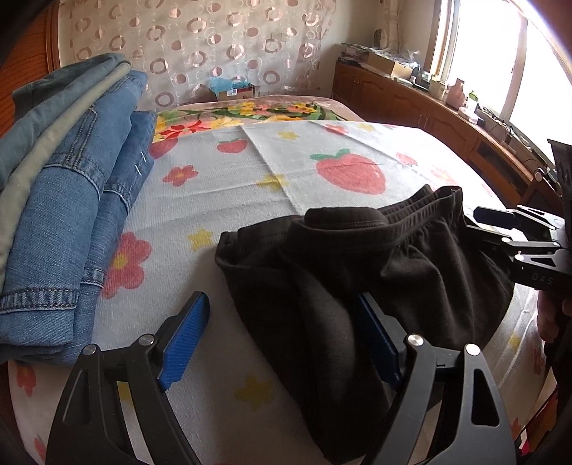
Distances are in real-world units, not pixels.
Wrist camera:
[request] distance between the point at (376, 111) and the point at (381, 314)? Tell me briefly.
[reply] Around 1842 millimeters.
[request] Distance of the bed seen at (229, 186) from the lens? Tell me briefly.
[reply] It's about 181 millimeters away.
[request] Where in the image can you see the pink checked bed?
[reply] I can't tell, because I don't see any pink checked bed.
[request] Need depth of the folded black pants seen at (350, 272) from the camera. Tell me briefly.
[reply] About 100 millimeters.
[request] Does the point at (423, 285) fall at a range of less than 40 millimeters from the camera?
[reply] no
